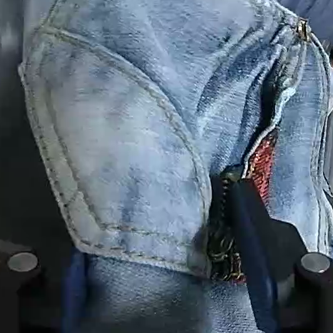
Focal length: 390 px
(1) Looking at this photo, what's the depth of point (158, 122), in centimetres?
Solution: Somewhere near 10.2cm.
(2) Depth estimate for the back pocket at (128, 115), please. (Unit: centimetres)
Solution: I'd say 10.0cm.
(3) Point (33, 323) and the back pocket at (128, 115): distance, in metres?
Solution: Just about 0.057m.
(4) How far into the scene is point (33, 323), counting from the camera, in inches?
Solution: About 2.8in from the camera.
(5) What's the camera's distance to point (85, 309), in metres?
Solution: Somewhere near 0.095m.
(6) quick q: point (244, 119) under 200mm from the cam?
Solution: yep
